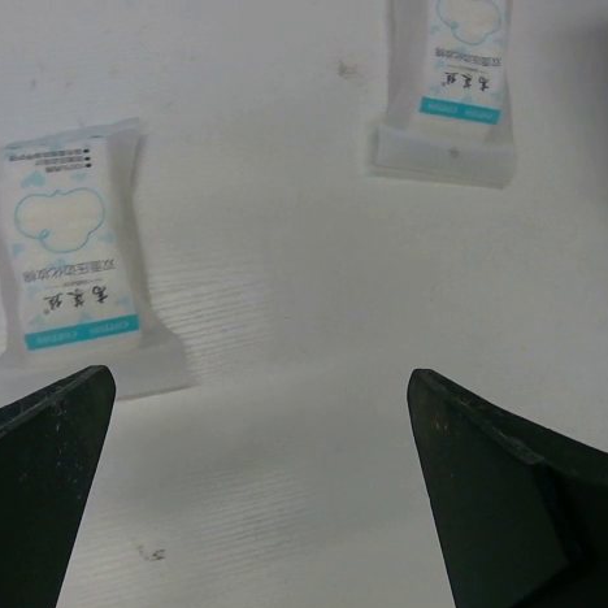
**Question:** Relative to my gripper, is the packet located at column 444, row 130 on the left or the right?
**Answer:** For the packet located at column 444, row 130, it's right.

**Question:** how far is the packet located at column 444, row 130 in front of gripper along the direction its pointing
**Answer:** Still 9.5 inches.

